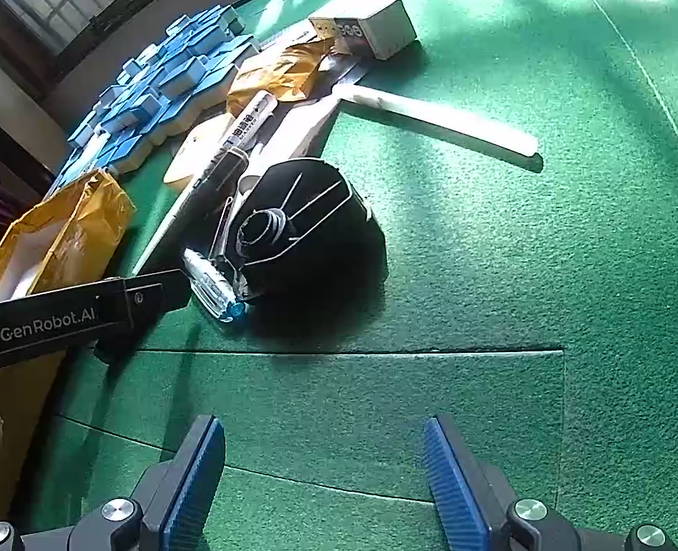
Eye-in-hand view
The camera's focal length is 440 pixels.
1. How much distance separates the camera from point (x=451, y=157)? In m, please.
~0.187 meters
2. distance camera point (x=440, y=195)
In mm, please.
~177 millimeters
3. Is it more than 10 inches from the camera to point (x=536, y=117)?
nope
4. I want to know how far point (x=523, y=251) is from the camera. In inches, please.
~5.7 inches
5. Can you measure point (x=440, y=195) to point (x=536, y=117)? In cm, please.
~6.3 centimeters
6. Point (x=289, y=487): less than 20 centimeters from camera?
yep
